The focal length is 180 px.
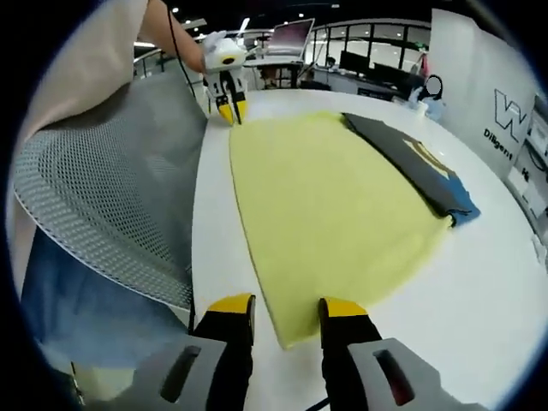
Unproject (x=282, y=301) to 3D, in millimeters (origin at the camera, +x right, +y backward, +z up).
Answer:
(0, -120, -63)

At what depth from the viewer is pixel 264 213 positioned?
0.175m

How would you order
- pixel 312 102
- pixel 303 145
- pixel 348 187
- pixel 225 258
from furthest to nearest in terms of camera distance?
pixel 312 102
pixel 303 145
pixel 348 187
pixel 225 258

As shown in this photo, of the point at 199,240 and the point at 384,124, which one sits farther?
the point at 384,124

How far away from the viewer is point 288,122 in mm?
334

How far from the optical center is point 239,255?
0.145m

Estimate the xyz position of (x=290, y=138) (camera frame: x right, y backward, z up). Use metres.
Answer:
(0.012, -0.285, 0.127)

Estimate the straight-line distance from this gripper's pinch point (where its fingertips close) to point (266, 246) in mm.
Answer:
45

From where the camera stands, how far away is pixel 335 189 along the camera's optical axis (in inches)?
7.93

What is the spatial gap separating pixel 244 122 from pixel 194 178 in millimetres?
186

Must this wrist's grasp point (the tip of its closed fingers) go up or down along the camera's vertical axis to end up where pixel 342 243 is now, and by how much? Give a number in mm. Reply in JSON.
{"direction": "up", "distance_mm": 29}

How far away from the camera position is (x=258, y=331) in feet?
0.344

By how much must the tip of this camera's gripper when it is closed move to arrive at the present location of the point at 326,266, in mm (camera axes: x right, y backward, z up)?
(23, -12, 13)

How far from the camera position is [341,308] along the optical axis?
89 millimetres

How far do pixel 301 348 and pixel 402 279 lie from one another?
0.103m

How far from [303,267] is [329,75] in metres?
2.854

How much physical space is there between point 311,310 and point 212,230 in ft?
0.362

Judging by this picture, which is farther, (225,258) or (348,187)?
(348,187)

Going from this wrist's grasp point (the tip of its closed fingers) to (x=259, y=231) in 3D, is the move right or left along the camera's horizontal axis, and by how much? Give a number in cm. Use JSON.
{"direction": "left", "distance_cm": 3.3}

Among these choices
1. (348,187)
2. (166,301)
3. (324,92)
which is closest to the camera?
(166,301)

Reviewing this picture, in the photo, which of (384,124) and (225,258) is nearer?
(225,258)

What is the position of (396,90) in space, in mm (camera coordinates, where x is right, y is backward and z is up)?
(1548, -1706, 1707)

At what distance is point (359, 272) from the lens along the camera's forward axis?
13.6cm

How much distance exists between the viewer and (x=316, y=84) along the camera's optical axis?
2203mm

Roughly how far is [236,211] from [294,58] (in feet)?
2.627

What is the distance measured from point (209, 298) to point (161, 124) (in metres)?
0.232

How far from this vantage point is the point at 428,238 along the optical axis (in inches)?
6.16
